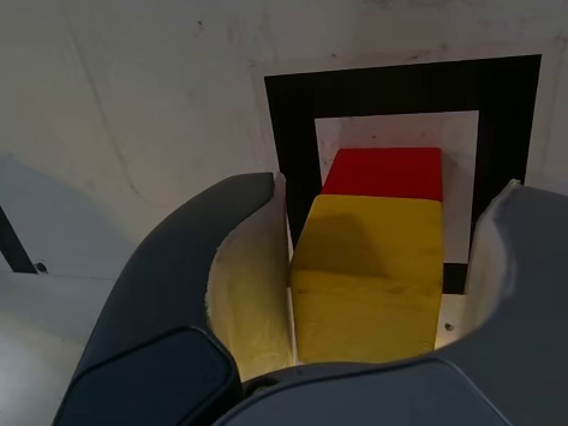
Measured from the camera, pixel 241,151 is 0.205 metres away.
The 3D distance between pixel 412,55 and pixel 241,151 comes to 0.080 metres.
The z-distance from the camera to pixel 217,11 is 0.175 metres.
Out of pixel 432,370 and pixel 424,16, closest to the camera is pixel 432,370.
